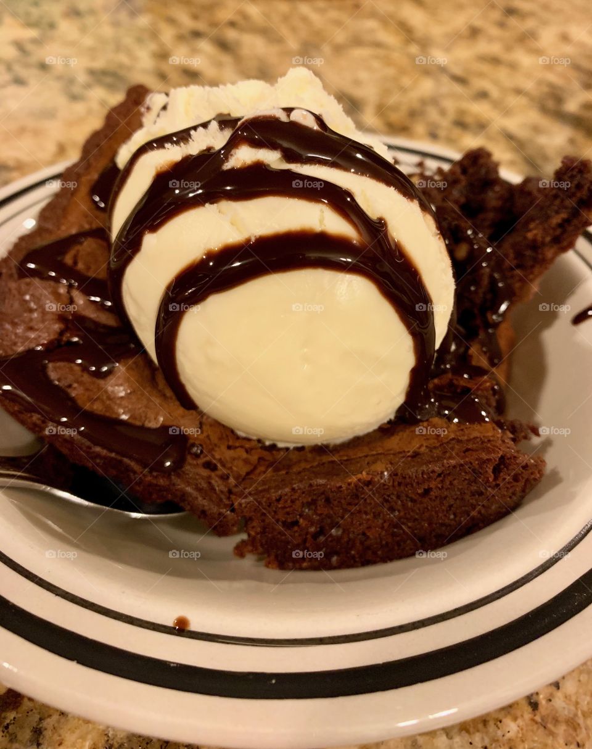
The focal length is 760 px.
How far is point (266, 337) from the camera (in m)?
0.13
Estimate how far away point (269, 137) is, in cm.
12.5
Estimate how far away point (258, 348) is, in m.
0.13
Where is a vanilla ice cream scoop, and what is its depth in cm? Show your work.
Position in the image: (277, 263)
Edge pixels: (164, 95), (382, 422)
Size in the image = sqrt((382 - 164)^2 + (422 - 95)^2) = 393 px
Physical size: about 6.6 cm
Distance from the camera = focal length * physical size / size in the image = 760 * 6.6 / 393 = 12.8 cm
